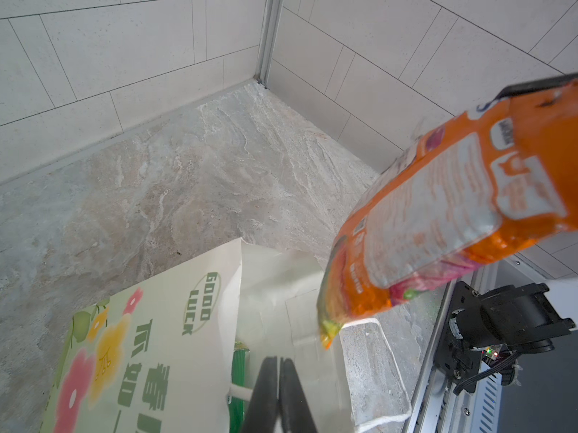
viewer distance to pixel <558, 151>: 8.1 centimeters.
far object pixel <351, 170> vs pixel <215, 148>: Pixel <351, 170>.
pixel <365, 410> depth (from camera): 35.7 centimeters.
